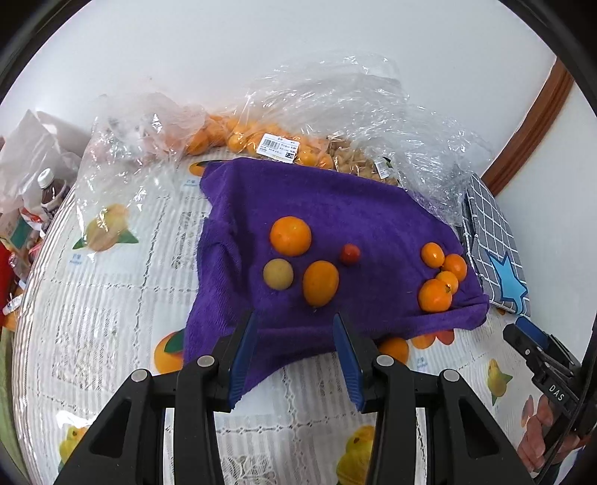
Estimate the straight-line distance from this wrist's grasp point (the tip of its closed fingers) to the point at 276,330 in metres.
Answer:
0.028

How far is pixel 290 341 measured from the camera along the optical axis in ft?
0.503

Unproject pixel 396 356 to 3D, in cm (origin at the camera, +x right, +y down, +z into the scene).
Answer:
(8.9, 8.5, 17.5)

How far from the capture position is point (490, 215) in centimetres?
36.9

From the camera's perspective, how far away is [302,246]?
0.714 ft

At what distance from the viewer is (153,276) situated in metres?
0.183

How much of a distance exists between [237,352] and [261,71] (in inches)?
15.45

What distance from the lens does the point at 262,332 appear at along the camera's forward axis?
147 millimetres

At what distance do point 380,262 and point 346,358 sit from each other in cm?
19.3

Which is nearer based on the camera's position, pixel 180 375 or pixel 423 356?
pixel 180 375

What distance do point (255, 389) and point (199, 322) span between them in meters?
0.068

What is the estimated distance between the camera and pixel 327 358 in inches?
7.34

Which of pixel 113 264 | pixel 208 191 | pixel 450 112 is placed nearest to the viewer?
pixel 113 264

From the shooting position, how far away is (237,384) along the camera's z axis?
7.3 centimetres

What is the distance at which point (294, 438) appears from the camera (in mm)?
138

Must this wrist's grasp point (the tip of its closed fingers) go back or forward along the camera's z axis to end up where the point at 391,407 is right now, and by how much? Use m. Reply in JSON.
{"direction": "back", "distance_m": 0.077}

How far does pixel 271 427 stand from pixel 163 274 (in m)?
0.160

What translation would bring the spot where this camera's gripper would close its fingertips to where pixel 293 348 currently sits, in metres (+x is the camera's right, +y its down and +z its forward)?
(-0.001, 0.031, 0.029)

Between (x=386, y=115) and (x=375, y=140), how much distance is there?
0.188 ft

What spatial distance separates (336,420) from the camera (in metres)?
0.154

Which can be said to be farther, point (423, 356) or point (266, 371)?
point (423, 356)

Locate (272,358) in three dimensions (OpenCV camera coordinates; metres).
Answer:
(-0.016, 0.073, 0.157)

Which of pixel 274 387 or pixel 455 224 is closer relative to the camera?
pixel 274 387

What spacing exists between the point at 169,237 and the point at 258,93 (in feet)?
0.873

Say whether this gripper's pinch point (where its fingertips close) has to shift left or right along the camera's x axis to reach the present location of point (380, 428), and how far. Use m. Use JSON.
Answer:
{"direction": "right", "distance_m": 0.025}

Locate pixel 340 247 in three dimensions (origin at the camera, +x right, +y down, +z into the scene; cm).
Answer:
(5.1, -1.3, 25.6)

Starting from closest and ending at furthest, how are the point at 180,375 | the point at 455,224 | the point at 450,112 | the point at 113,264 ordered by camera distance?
1. the point at 180,375
2. the point at 113,264
3. the point at 455,224
4. the point at 450,112
